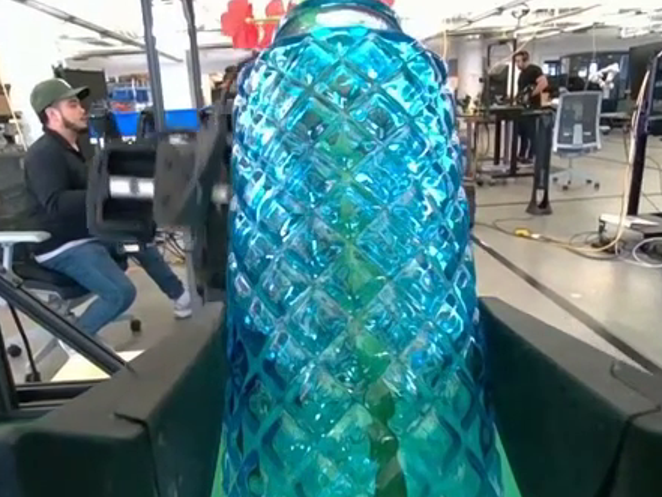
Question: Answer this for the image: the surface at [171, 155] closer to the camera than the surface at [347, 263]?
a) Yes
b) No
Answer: b

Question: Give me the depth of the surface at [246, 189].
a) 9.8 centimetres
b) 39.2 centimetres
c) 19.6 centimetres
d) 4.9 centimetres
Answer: a

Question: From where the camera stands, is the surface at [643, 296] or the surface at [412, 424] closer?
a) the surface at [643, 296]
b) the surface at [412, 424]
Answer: b

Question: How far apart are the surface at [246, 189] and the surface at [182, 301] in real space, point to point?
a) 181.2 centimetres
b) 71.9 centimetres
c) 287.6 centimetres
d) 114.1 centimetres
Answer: c

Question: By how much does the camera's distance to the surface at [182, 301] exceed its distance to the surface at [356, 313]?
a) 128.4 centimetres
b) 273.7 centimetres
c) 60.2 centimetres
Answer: b

